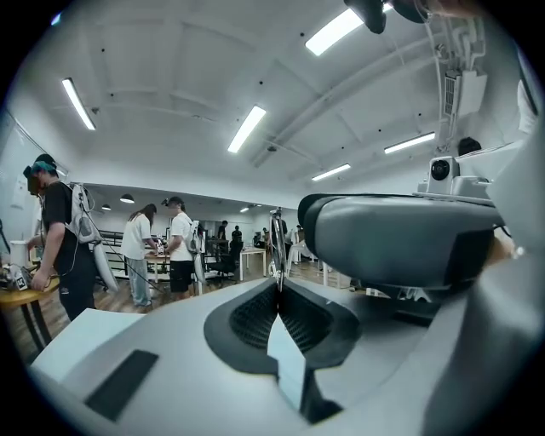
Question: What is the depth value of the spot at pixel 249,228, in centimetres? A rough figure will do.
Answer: 527

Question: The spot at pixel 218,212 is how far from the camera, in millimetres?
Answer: 4877

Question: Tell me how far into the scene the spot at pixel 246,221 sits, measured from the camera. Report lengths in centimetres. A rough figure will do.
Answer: 526

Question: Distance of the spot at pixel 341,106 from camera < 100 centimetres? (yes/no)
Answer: No.

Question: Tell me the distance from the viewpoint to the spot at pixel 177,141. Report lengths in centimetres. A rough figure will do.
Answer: 258

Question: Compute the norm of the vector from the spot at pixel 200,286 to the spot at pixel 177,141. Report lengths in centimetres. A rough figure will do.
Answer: 342

